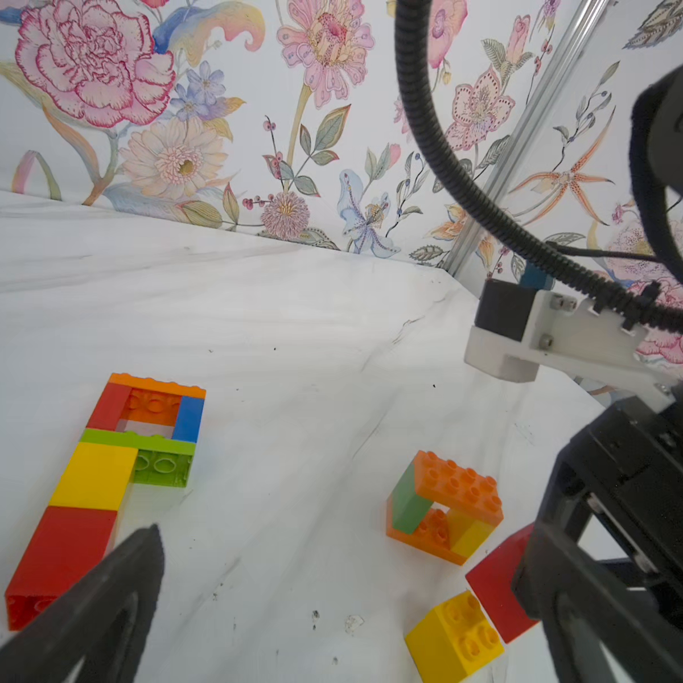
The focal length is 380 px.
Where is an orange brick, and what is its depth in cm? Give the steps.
Position in the image: (449, 485)
Endpoints: (415, 469), (501, 505)
Span in pixels = √((501 - 415)² + (505 - 469)²) = 93 px
Real span ≈ 6.5 cm
Depth = focal length × real span / span in pixels = 380 × 6.5 / 93 = 26.6 cm
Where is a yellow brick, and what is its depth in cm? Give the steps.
Position in the image: (96, 477)
Endpoints: (90, 508), (97, 444)
Span in pixels = √((97 - 90)² + (508 - 444)²) = 64 px
Real span ≈ 3.4 cm
Depth = focal length × real span / span in pixels = 380 × 3.4 / 64 = 20.2 cm
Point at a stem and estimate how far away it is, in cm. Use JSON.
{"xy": [111, 167], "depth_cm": 51.7}
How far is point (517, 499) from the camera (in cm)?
37.3
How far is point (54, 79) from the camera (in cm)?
44.3
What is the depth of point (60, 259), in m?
0.39
